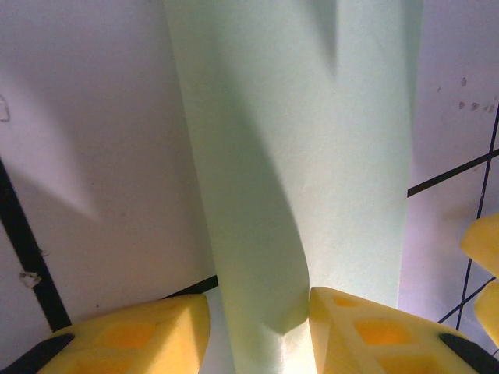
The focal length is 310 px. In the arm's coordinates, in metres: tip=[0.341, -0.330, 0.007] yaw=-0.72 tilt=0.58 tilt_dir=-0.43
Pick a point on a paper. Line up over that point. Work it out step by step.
Paper: at (312, 156)
Going straight down, the gripper lands at: (249, 297)
Gap right in the image ≈ 0.023 m
Gap up in the image ≈ 0.042 m
Image right, in the arm's axes = (cos(yaw), sin(yaw)) = (cos(-0.72), sin(-0.72)) = (0.752, -0.659)
Image up, in the arm's axes = (-sin(yaw), cos(yaw)) = (0.659, 0.752)
Move = gap right × image right + gap up × image up = 0.023 × (0.752, -0.659) + 0.042 × (0.659, 0.752) = (0.045, 0.016) m
Target = tip + move = (0.341, -0.330) + (0.045, 0.016) = (0.386, -0.314) m
Distance to move = √(0.045² + 0.016²) = 0.048 m
Lined up to begin with (within 0.02 m)? 0.048 ≥ 0.02, so no
